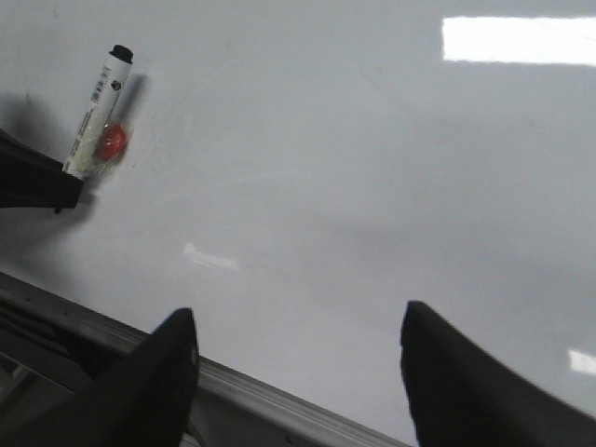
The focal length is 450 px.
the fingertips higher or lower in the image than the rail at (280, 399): Higher.
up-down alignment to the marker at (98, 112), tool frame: Move the gripper 3 centimetres up.
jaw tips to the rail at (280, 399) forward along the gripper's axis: 13 centimetres.
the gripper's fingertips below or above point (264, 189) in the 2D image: Below.
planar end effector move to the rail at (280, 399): Left by 1 centimetre, then down by 14 centimetres.
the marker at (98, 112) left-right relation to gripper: Left.
